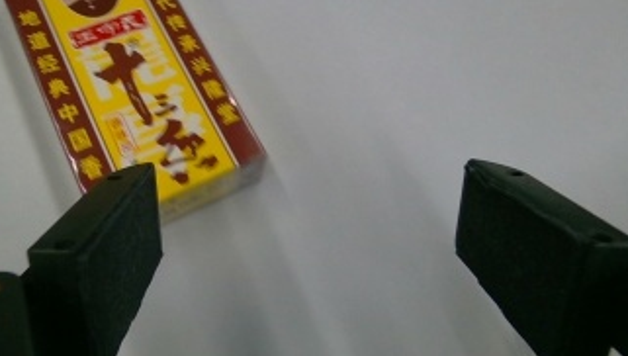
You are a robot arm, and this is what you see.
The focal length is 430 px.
How distant is the surface at 237,96 from the box seen at 126,69? (in m) Format: JSON
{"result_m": 0.049}
Estimate the distance between the camera and the box seen at 126,69. (in m) Format: JSON
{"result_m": 0.141}
What's the depth to the surface at 114,8? (in m) Format: JSON
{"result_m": 0.149}
Judge whether the surface at 237,96 lies more than 0.4m away from the camera. Format: JSON
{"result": false}
What's the depth of the surface at 327,180 in this frame? (in m) Format: JSON
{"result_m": 0.173}
camera to the surface at 386,321 distance pls
(in m) Format: JSON
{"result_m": 0.157}
